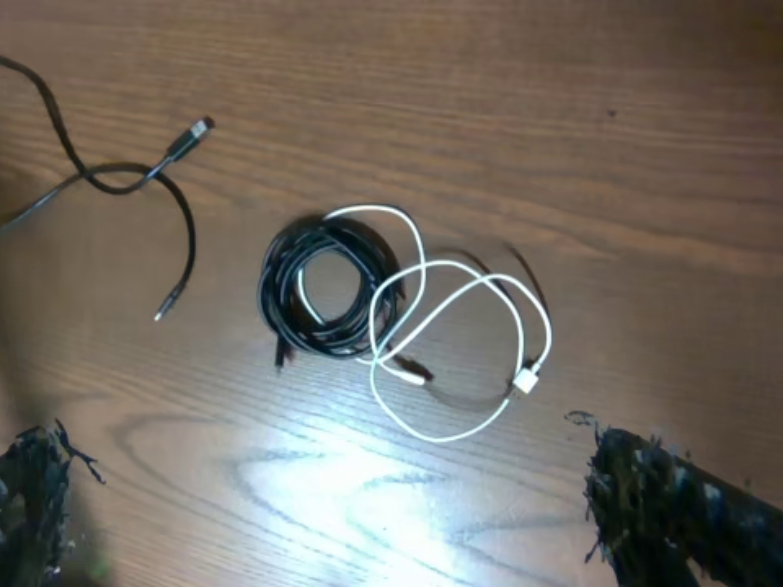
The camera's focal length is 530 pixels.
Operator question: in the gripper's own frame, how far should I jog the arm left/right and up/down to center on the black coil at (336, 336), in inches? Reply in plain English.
It's 0.6 inches to the right and 5.2 inches down in the gripper's frame.
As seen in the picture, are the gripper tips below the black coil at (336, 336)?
Yes.
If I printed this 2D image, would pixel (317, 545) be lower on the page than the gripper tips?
Yes.
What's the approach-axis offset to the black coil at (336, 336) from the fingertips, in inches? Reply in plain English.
Around 11.3 inches forward.
